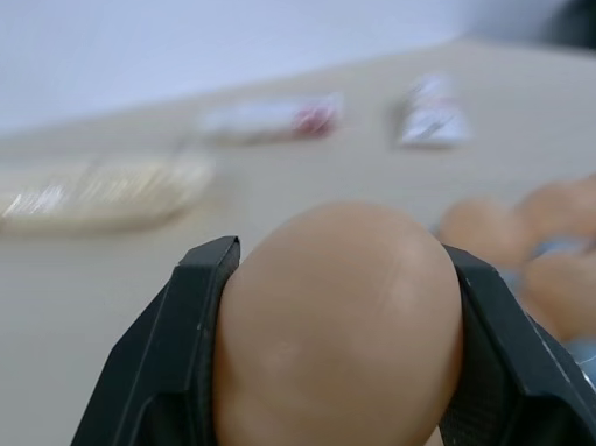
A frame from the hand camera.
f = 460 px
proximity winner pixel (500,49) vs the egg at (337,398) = egg at (337,398)
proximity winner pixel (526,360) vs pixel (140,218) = pixel (526,360)
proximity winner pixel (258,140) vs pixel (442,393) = pixel (442,393)
